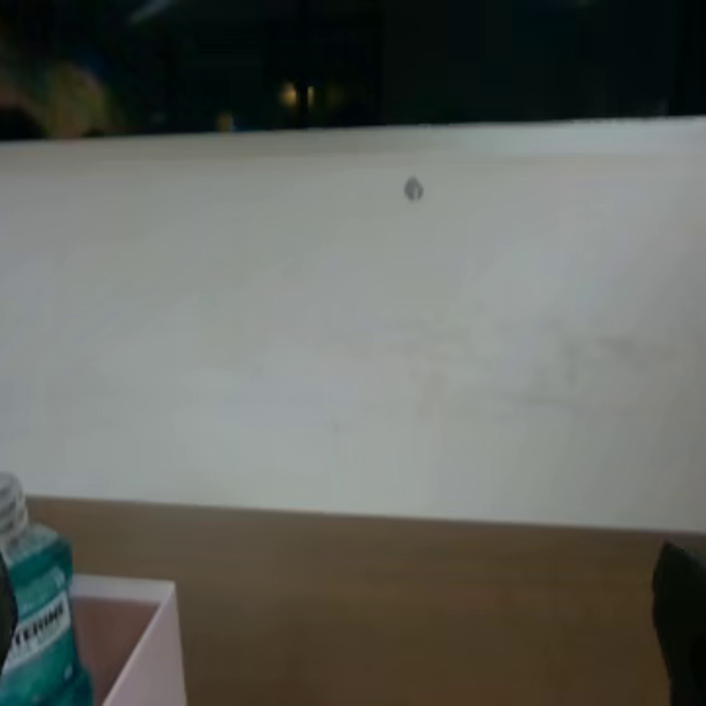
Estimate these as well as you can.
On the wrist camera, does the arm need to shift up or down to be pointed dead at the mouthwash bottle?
down
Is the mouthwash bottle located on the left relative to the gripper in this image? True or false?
true
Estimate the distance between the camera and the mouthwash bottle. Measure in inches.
14.5
